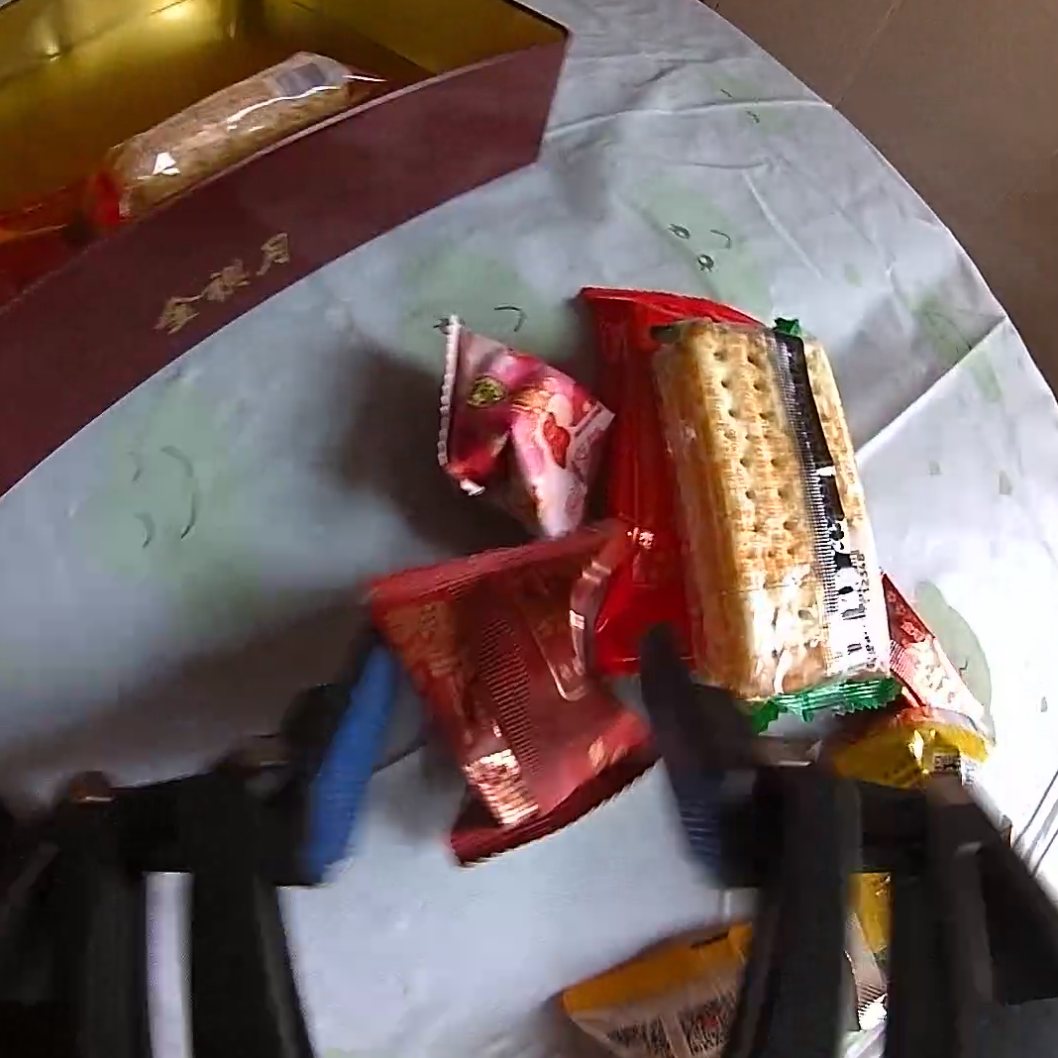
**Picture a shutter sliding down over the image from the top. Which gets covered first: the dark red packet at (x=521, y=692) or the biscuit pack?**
The biscuit pack.

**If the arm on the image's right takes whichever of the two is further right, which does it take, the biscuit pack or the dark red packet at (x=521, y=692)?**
The biscuit pack.

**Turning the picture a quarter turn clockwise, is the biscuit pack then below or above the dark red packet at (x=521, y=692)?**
Below.

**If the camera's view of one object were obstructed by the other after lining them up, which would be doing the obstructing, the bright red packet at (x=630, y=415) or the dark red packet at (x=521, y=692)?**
The dark red packet.

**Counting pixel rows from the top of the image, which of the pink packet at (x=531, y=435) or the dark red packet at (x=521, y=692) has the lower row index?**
The pink packet.

